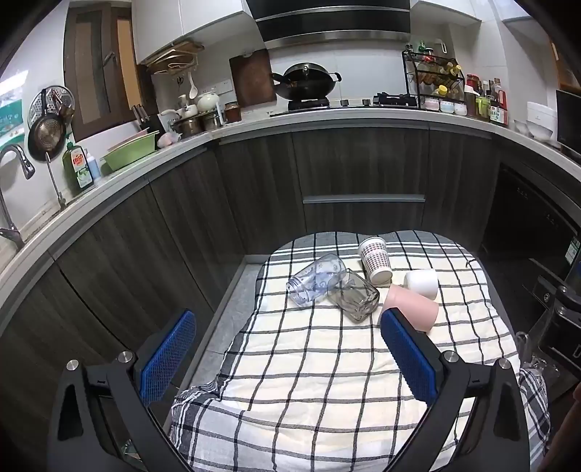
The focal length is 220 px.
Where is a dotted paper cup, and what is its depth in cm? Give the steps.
Position in the image: (376, 259)
Endpoints: (369, 237), (381, 287)
Span in the image = √((381 − 369)² + (287 − 237)²) = 51 px
Real span ≈ 11.9 cm
Distance from the camera = focal length × real span / span in the image = 220 × 11.9 / 51 = 51.3 cm
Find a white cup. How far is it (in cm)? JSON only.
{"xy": [422, 283], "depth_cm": 38.0}
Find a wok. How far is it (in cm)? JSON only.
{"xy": [307, 85], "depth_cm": 85.2}
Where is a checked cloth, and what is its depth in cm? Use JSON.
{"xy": [327, 363], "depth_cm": 35.0}
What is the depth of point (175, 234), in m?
0.75
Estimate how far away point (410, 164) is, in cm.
82.4
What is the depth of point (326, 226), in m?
1.11
